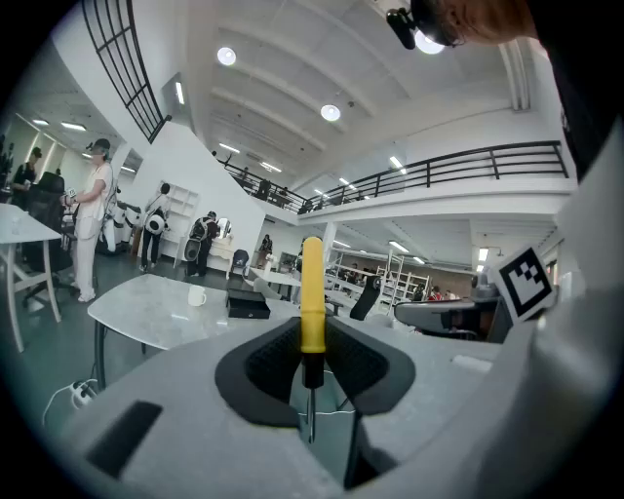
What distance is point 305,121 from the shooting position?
506.8 cm

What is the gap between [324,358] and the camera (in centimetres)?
9.2

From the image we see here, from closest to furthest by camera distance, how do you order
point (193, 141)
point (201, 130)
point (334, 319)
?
1. point (334, 319)
2. point (193, 141)
3. point (201, 130)

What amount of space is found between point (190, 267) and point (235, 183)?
2.54m

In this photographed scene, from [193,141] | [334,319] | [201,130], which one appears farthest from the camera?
[201,130]

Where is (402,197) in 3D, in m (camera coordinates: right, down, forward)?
(1.887, -1.030, 2.724)

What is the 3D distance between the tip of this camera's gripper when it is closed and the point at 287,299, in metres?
1.74

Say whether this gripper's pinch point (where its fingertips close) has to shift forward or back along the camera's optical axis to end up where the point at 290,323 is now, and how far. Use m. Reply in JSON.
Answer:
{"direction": "back", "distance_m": 0.021}

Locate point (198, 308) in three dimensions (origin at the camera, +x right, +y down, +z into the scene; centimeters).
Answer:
(-63.4, 34.8, 66.2)

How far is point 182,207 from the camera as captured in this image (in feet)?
9.79

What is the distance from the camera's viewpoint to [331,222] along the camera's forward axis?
4.65m

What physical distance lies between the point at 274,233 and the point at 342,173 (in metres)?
4.41

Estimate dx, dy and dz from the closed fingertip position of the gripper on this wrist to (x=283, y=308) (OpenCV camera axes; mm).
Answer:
(-230, 424, 952)

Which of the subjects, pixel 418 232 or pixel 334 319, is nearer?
pixel 334 319

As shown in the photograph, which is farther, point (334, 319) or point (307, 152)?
point (307, 152)

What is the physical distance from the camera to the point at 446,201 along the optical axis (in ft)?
6.74

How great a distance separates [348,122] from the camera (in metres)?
4.82

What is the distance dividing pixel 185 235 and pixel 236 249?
1426 millimetres

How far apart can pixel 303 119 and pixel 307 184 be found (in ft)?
11.67

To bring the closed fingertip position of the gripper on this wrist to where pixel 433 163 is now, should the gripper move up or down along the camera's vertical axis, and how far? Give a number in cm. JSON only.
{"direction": "up", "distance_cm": 188.6}

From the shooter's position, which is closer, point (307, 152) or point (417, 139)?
point (417, 139)

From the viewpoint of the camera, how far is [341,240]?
636.5cm

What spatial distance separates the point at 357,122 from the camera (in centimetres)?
474.9

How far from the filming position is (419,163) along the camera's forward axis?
8.787 ft

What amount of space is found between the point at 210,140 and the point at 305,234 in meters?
7.10

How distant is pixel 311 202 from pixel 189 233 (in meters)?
5.23

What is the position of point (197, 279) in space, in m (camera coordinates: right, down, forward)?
(-2.584, 0.745, 2.774)
